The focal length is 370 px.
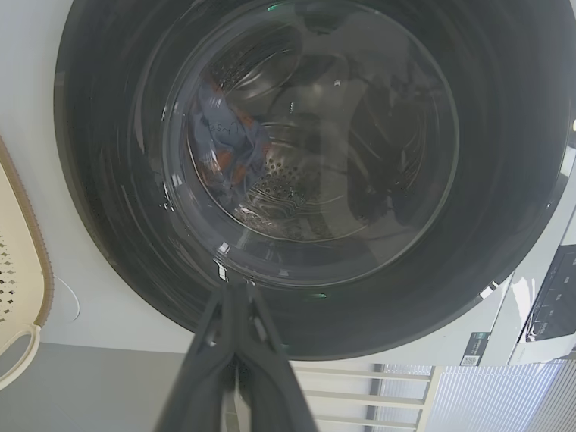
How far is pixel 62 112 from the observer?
32.0 centimetres

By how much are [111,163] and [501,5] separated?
33.8 centimetres

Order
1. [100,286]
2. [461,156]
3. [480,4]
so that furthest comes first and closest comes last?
[100,286] → [461,156] → [480,4]

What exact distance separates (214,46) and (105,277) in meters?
0.32

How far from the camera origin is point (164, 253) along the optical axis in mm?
391

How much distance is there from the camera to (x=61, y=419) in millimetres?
605

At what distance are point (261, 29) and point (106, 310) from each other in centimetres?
41.0

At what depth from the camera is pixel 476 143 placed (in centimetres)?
33.9

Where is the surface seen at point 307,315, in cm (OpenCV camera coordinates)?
(2.1, 11.5, 42.7)

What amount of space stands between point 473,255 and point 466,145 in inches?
4.12

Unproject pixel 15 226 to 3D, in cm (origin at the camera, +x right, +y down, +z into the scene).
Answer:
(-32.2, 1.2, 40.1)

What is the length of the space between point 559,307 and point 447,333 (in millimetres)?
125

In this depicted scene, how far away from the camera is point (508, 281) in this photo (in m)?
0.43

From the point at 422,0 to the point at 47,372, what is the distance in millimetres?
723

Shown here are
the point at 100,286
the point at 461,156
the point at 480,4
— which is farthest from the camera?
the point at 100,286

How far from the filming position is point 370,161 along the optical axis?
405 millimetres

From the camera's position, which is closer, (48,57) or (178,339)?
(48,57)

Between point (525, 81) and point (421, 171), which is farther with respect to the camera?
point (421, 171)

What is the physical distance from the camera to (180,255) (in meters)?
0.40

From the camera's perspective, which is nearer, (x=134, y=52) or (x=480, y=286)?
(x=134, y=52)

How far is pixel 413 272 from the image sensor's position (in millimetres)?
402

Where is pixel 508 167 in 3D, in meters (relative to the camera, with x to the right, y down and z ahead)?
(0.185, -0.040, 0.333)

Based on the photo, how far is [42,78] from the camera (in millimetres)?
339
